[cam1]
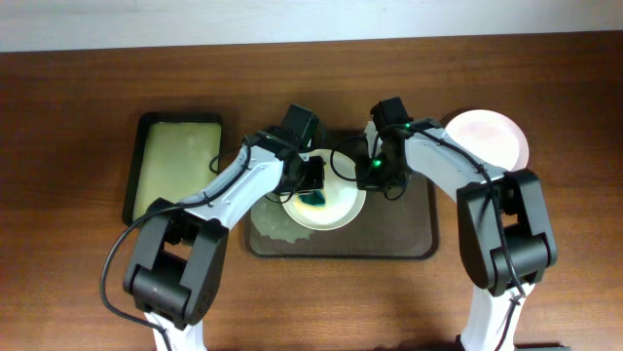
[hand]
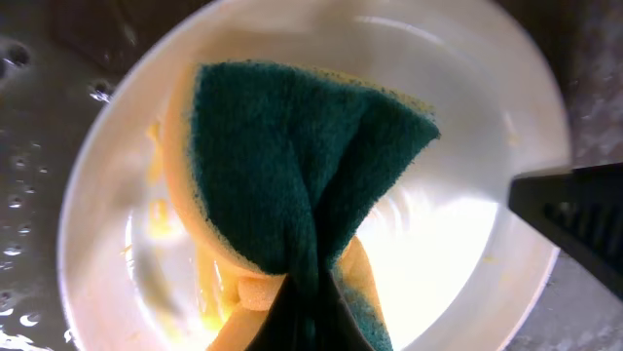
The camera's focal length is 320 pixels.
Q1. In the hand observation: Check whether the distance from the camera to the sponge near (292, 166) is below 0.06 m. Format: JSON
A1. {"answer": false}

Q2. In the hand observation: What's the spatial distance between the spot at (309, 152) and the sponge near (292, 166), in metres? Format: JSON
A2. {"answer_m": 0.007}

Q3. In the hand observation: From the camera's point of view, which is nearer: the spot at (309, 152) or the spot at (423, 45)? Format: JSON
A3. {"answer": "spot at (309, 152)"}

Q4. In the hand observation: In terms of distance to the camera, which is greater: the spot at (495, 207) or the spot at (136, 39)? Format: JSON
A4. {"answer": "spot at (495, 207)"}

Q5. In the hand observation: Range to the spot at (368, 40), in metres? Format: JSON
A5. {"answer_m": 0.116}

